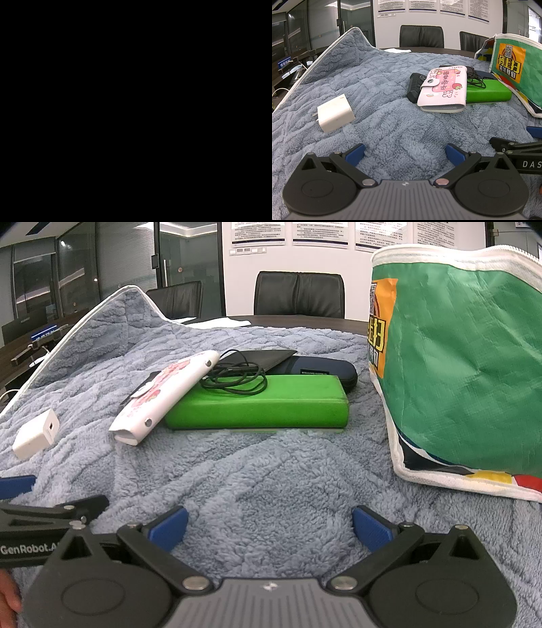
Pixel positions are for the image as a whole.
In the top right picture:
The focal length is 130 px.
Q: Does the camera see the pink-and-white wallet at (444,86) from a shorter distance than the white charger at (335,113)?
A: no
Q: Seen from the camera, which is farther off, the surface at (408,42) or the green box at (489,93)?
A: the surface at (408,42)
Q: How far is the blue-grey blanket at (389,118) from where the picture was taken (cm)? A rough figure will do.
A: roughly 17 centimeters
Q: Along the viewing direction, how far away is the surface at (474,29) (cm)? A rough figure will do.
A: roughly 214 centimeters
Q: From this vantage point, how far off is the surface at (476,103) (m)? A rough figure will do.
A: roughly 0.20 meters
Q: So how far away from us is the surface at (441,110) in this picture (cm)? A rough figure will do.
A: roughly 17 centimeters
